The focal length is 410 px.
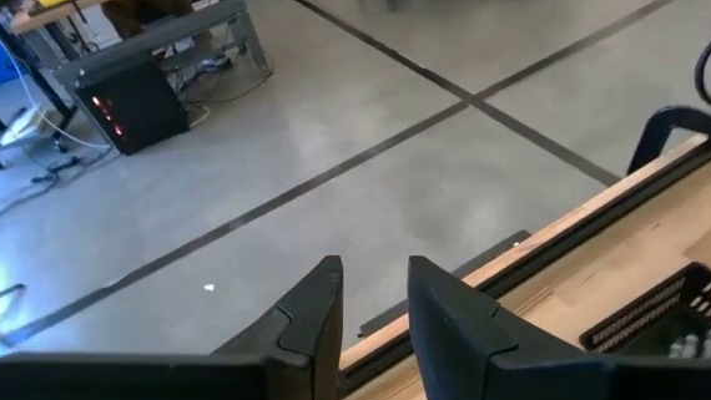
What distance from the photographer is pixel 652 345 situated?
1.318 ft

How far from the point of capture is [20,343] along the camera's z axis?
166.2cm

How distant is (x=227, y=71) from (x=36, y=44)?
1225 mm

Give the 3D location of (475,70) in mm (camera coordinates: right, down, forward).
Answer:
(717, -774, 2446)

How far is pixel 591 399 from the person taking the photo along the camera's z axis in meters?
0.04

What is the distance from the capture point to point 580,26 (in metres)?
2.55

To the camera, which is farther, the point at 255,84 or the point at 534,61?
the point at 255,84

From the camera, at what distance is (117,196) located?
2.29m

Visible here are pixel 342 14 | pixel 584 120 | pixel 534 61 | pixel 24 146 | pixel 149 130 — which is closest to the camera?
pixel 584 120

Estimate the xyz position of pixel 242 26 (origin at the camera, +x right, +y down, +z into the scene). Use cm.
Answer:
(-81.3, -124.5, 288.7)

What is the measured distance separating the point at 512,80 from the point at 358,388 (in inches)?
87.83

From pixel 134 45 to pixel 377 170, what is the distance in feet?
5.98

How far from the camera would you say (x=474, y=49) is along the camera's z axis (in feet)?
8.62

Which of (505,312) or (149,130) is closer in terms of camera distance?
(505,312)

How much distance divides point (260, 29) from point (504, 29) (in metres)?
2.11

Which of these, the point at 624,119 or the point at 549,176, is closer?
the point at 549,176

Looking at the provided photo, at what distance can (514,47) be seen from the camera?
2539 millimetres

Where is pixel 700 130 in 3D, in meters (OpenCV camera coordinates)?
(0.466, -0.094, 0.559)

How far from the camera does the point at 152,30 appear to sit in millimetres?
2605

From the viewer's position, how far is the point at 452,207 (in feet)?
5.62

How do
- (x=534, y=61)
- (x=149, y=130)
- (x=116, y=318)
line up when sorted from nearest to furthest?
(x=116, y=318) → (x=534, y=61) → (x=149, y=130)

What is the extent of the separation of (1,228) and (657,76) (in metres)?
3.68

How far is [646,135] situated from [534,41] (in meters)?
2.21
